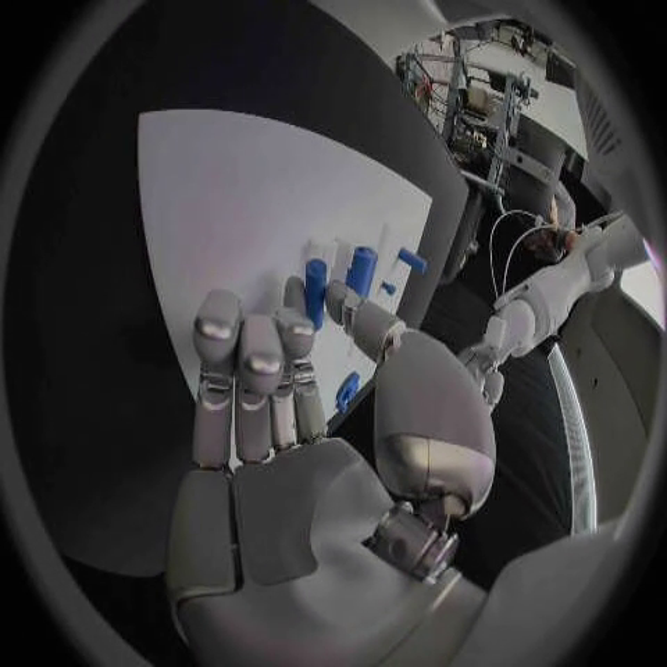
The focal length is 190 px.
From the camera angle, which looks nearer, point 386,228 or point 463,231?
point 386,228

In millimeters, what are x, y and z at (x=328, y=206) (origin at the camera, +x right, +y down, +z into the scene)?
(0, -82, 138)

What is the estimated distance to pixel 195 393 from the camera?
12.4 centimetres

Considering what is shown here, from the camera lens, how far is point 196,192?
0.07 meters

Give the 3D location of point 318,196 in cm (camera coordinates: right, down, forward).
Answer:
(-0.7, -8.3, 12.7)

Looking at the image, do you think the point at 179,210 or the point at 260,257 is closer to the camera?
the point at 179,210

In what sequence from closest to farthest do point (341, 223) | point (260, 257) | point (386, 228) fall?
1. point (260, 257)
2. point (341, 223)
3. point (386, 228)

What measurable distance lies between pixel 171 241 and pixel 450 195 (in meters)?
0.52

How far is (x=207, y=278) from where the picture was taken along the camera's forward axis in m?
0.10

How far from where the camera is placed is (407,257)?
9.63 inches

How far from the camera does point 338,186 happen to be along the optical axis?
0.14m

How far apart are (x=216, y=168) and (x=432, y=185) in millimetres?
335

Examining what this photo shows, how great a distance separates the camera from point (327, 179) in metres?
0.12

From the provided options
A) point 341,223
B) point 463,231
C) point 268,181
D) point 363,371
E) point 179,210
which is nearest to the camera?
point 179,210

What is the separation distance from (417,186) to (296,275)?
22.3 cm

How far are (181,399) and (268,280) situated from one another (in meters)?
0.11

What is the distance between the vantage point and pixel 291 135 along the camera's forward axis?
90 mm

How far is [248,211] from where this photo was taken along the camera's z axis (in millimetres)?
98

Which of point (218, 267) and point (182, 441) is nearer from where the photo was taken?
point (218, 267)

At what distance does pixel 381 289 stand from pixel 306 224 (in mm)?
168

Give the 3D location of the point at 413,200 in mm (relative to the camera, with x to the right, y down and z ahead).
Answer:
(123, -153, 229)

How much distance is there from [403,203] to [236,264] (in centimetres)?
21.6

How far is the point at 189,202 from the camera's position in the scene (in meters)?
0.07
